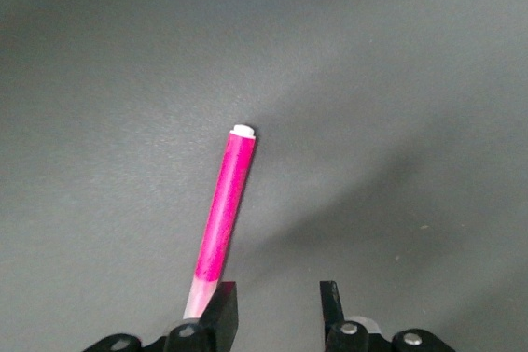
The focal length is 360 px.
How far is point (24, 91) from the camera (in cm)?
20.5
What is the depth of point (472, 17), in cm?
22.0
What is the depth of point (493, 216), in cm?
23.8
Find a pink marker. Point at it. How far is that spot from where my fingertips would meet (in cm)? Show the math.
Where the fingertips would meet: at (278, 317), depth ≈ 16.4 cm
Pink marker: at (241, 138), depth ≈ 20.9 cm
Ahead = object depth − fingertip depth = 20.9 − 16.4 = 4.5 cm
Right of the fingertips ≈ -2.4 cm
Down from the fingertips ≈ -8.6 cm
Total distance = √(ahead² + right² + down²) = √(4.5² + (-2.4)² + (-8.6)²) = 10.0 cm
